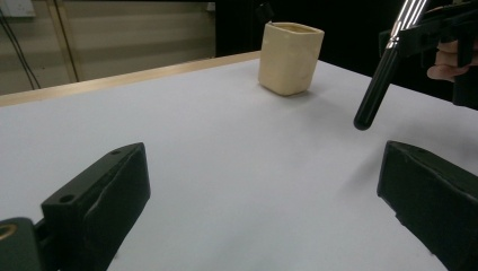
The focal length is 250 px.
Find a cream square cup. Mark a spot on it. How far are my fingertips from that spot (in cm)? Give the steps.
Where the fingertips would meet: pixel (260, 151), depth ≈ 11.4 cm
Cream square cup: pixel (292, 40), depth ≈ 37.7 cm
Ahead = object depth − fingertip depth = 37.7 − 11.4 = 26.3 cm
Right of the fingertips ≈ 7.3 cm
Down from the fingertips ≈ -15.5 cm
Total distance = √(ahead² + right² + down²) = √(26.3² + 7.3² + (-15.5)²) = 31.4 cm
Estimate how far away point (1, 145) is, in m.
0.26
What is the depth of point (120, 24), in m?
1.33
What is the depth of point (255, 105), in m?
0.40
